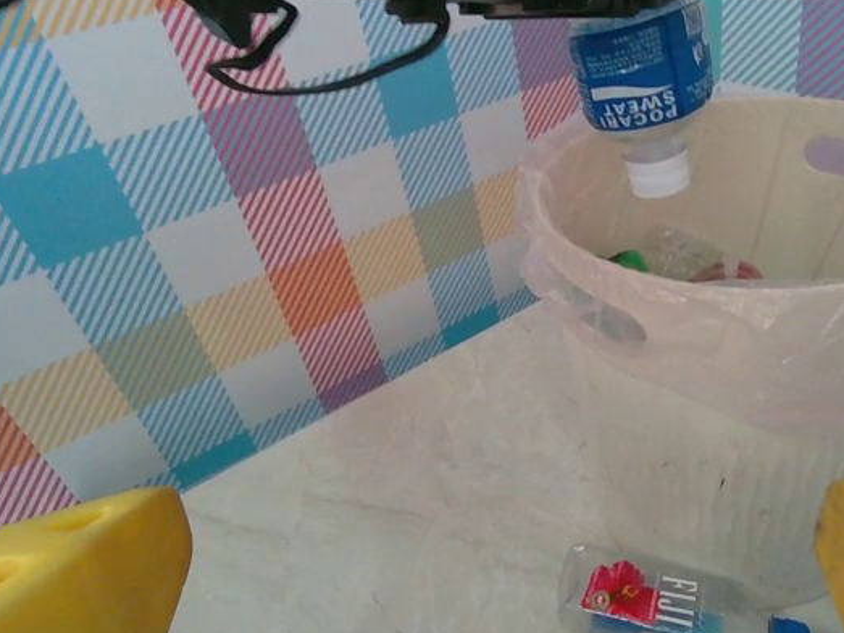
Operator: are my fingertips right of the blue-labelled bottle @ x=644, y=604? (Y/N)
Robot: N
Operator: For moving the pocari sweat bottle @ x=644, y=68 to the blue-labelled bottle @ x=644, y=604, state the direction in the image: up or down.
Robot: down
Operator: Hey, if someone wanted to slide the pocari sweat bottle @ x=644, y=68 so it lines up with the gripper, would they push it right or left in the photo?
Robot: left
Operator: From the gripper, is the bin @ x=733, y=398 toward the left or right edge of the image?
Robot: right
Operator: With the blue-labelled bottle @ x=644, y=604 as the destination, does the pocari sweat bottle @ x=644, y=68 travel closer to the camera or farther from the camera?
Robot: farther
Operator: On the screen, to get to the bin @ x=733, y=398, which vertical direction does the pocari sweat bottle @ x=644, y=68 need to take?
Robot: down
